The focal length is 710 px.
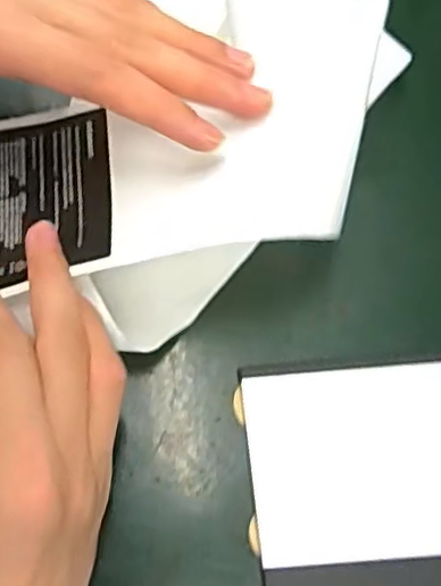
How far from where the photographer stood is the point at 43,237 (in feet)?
0.823

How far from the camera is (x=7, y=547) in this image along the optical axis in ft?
0.610

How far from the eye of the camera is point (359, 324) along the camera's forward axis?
30.2cm

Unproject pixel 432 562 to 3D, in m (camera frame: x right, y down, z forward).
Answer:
(0.078, 0.101, 0.267)

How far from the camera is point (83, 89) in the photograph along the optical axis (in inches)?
9.46

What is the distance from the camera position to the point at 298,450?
0.282m

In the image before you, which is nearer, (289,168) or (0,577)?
(0,577)

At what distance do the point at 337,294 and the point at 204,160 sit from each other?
84mm

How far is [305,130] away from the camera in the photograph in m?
0.274

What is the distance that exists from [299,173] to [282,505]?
0.126 m

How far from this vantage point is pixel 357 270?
31.2 cm

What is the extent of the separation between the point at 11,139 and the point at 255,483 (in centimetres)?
17.3

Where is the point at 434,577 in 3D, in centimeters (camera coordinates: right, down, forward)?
(7.9, 10.6, 26.5)

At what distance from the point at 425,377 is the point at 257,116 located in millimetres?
123

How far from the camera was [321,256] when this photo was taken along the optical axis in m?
0.312

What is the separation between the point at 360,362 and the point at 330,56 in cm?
12.0

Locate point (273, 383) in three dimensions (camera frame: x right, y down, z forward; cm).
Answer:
(2.1, 3.7, 28.7)

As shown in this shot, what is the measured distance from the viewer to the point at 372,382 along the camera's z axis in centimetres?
29.2

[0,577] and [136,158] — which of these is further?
[136,158]

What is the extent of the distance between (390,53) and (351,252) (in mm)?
92
